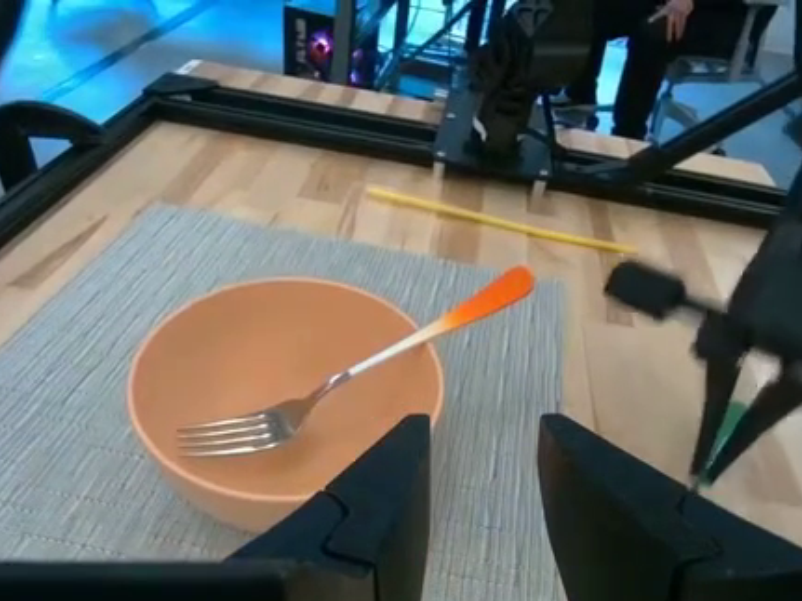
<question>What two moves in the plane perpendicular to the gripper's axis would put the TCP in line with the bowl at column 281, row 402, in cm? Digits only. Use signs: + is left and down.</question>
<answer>9.5, 8.9</answer>
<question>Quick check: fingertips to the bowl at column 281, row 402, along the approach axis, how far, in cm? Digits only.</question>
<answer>20.3</answer>
